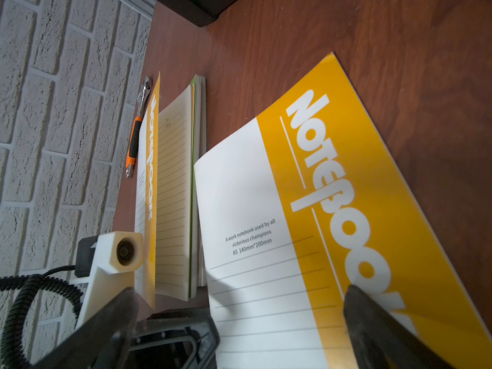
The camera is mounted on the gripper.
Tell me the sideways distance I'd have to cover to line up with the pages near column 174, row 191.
Should be 7.3 centimetres left.
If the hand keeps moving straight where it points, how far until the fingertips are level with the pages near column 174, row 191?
12.7 centimetres or so.
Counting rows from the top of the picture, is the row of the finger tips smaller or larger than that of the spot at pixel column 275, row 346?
The row number is smaller for the finger tips.
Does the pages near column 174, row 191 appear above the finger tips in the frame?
Yes.
